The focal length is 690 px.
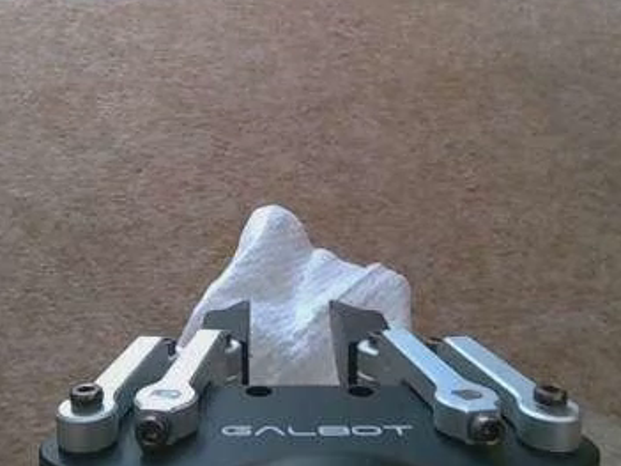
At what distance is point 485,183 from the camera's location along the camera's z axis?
1.165ft

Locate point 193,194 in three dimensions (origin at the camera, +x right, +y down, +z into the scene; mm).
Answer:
(-58, -20, 340)

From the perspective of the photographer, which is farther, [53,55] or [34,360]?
[53,55]

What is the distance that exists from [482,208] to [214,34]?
0.216 metres

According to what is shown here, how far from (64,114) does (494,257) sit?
24.3 cm

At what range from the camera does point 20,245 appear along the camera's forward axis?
311 mm

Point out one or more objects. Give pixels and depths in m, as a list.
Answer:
- crumpled white paper (285, 257): 0.286 m

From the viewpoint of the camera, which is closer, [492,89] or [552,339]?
[552,339]

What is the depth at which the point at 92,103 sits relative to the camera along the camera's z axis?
0.389m

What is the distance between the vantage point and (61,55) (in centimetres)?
42.5

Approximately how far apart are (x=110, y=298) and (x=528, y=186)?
0.687ft

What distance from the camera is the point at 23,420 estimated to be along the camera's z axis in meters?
0.253

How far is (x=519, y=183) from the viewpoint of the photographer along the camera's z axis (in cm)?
35.6

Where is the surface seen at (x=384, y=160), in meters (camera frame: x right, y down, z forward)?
(0.038, -0.038, 0.364)

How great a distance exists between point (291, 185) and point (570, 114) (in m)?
0.170

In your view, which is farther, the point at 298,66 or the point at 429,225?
the point at 298,66

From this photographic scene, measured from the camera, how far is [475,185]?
1.160 ft

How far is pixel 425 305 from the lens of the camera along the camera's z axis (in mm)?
300
